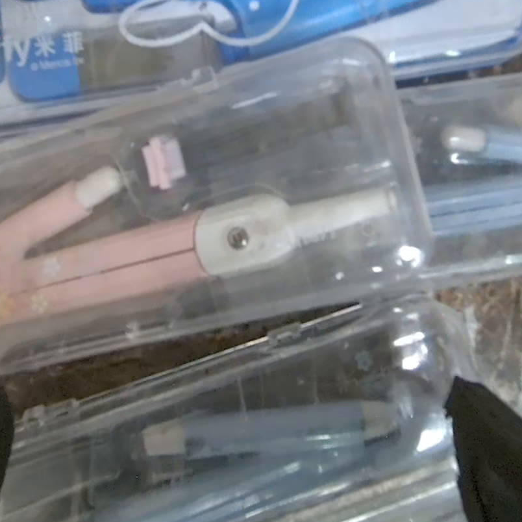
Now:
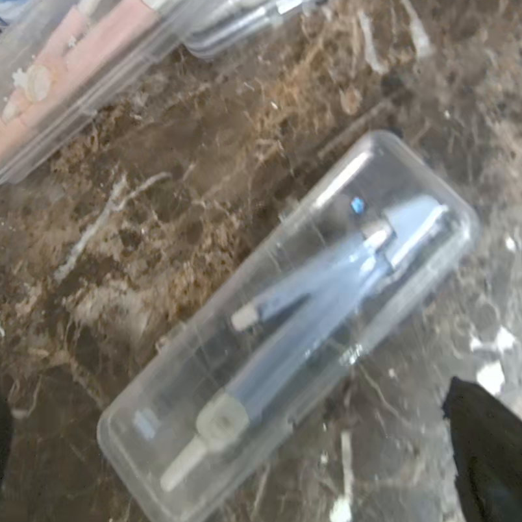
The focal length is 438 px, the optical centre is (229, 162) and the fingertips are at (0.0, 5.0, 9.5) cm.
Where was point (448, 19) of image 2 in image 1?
out of view
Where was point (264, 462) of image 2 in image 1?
out of view
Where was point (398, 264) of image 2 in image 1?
out of view
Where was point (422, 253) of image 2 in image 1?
out of view
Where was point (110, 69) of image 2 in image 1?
[112, 332]
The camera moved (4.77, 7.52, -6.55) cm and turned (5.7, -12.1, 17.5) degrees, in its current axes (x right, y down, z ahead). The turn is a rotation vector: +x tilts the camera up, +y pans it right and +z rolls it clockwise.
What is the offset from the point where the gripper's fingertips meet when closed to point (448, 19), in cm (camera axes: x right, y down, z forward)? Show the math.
In image 1: out of view, so can't triangulate
Estimated depth ≈ 15.5 cm
Right of the camera ≈ 7.8 cm
Down from the camera ≈ -4.7 cm
Offset = (right, down, depth) - fingertips = (7.8, -4.7, 15.5) - (0.0, 5.0, 9.5) = (7.8, -9.7, 6.0) cm
Between the fingers? no
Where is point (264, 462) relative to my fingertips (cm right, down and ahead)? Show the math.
In image 1: out of view, so can't triangulate
Estimated depth ≈ 15.0 cm
Right of the camera ≈ 1.2 cm
Down from the camera ≈ 9.7 cm
Offset = (right, down, depth) - fingertips = (1.2, 9.7, 15.0) - (0.0, 5.0, 9.5) = (1.2, 4.7, 5.5) cm
Between the fingers? no
